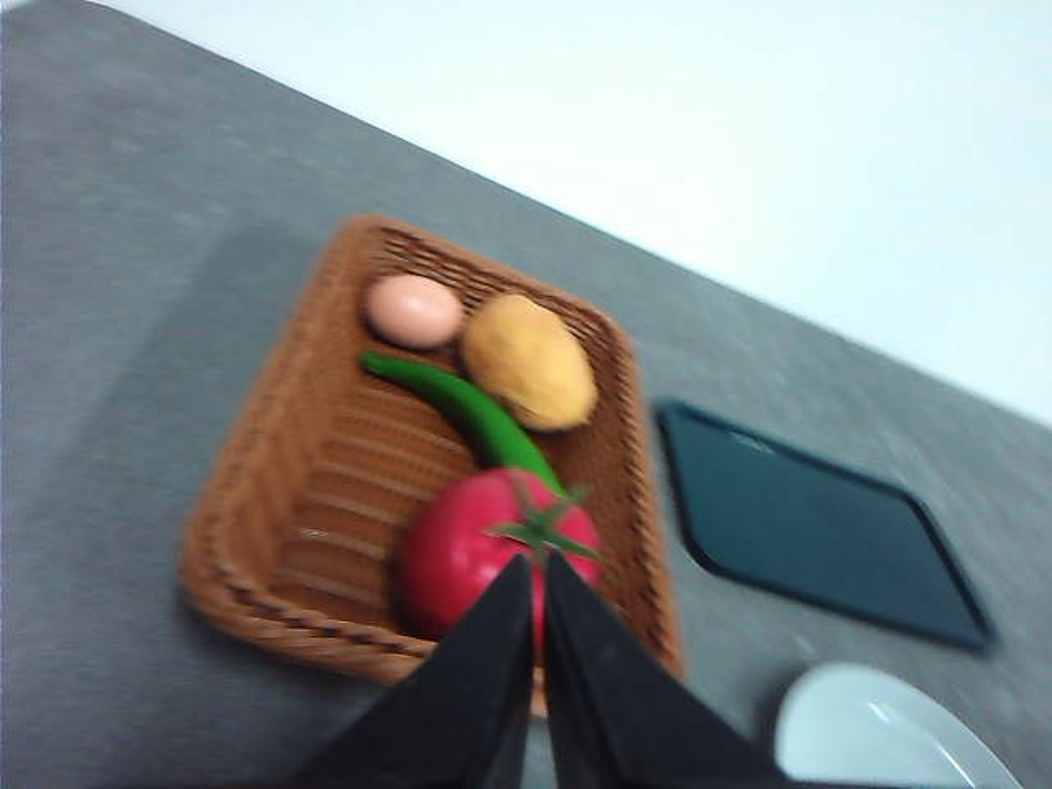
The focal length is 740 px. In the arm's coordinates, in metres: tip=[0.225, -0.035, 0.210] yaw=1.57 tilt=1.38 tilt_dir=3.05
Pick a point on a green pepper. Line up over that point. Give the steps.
Green pepper: pixel (469, 410)
Where the gripper would land: below the picture
Gap right in the picture ≈ 0.023 m
Gap up in the picture ≈ 0.249 m
Picture right, in the arm's axes = (cos(yaw), sin(yaw)) = (cos(1.57), sin(1.57)) = (0.001, 1.000)
Picture up, in the arm's axes = (-sin(yaw), cos(yaw)) = (-1.000, 0.001)
Move = gap right × picture right + gap up × picture up = 0.023 × (0.001, 1.000) + 0.249 × (-1.000, 0.001) = (-0.249, 0.023) m
Target = tip + move = (0.225, -0.035) + (-0.249, 0.023) = (-0.024, -0.012) m
Distance to move = √((-0.249)² + 0.023²) = 0.250 m
Lined up before the move (within 0.02 m)? 0.250 ≥ 0.02, so no
